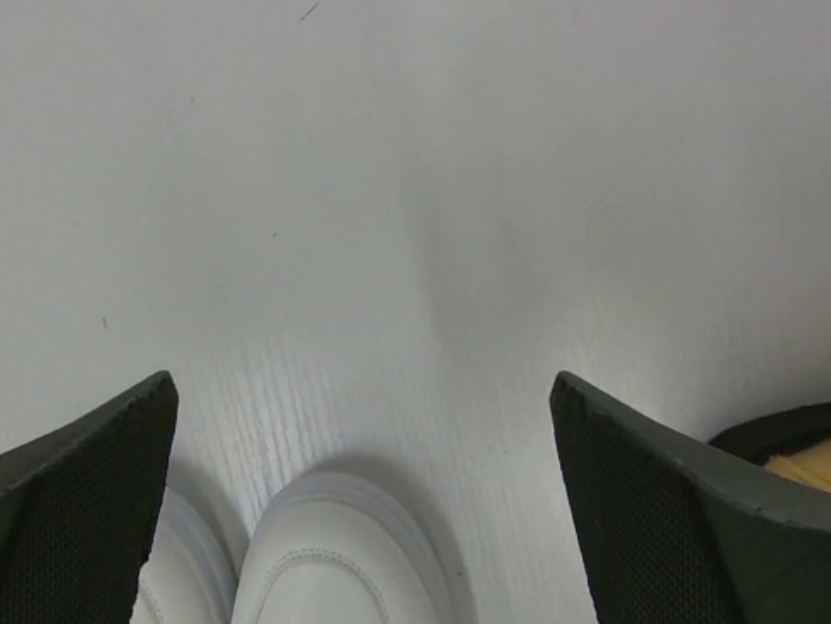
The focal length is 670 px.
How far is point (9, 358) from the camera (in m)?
0.305
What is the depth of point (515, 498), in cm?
26.3
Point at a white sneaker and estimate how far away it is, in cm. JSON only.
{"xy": [343, 618], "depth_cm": 22.9}
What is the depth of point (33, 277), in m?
0.305
